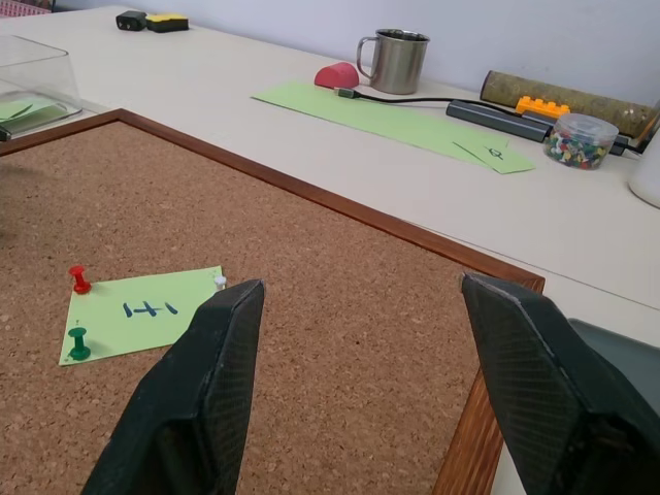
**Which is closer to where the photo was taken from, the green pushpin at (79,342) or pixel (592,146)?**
the green pushpin at (79,342)

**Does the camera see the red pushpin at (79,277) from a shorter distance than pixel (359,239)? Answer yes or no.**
yes

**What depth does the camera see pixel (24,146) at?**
about 32.0cm

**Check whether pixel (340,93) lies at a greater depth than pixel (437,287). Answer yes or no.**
yes

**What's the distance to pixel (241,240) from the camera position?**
about 25.5cm

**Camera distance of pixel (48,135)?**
about 33.9cm

